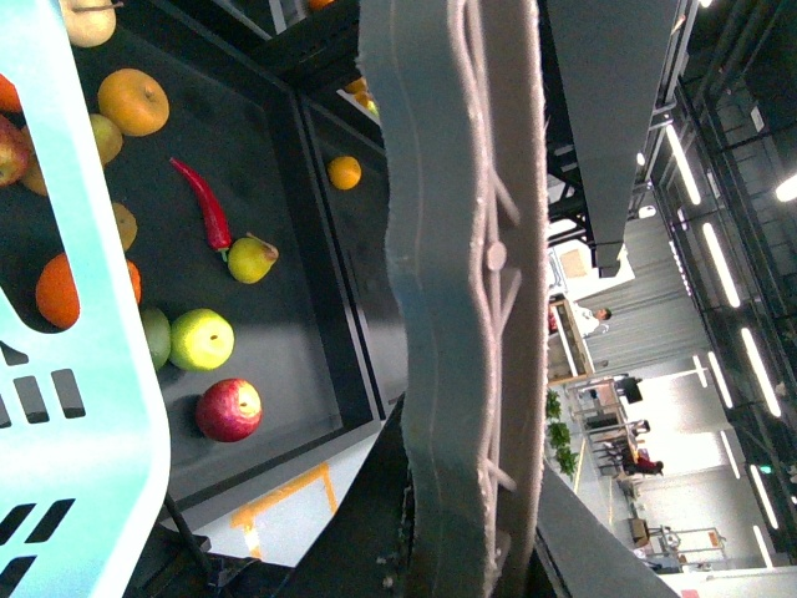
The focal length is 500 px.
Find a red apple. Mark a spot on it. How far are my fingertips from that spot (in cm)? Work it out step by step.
Where the fingertips would meet: pixel (440, 408), depth ≈ 10.2 cm
Red apple: pixel (228, 414), depth ≈ 61.6 cm
Forward = object depth − fingertip depth = 61.6 − 10.2 = 51.4 cm
Right of the fingertips ≈ -21.9 cm
Down from the fingertips ≈ 11.7 cm
Straight-line distance = √(forward² + right² + down²) = √(51.4² + (-21.9)² + 11.7²) = 57.1 cm
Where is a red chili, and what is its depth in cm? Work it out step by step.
Location: (217, 229)
Edges: (186, 164), (227, 251)
Apparent size = √((227 − 186)² + (251 − 164)²) = 96 px
Real size ≈ 13.9 cm
Depth = focal length × real size / apparent size = 500 × 13.9 / 96 = 72.4 cm
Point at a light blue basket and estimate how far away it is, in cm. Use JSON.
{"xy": [84, 479], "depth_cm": 21.8}
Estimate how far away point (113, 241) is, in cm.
20.1
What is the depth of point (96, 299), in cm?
21.2
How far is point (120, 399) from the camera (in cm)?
22.3
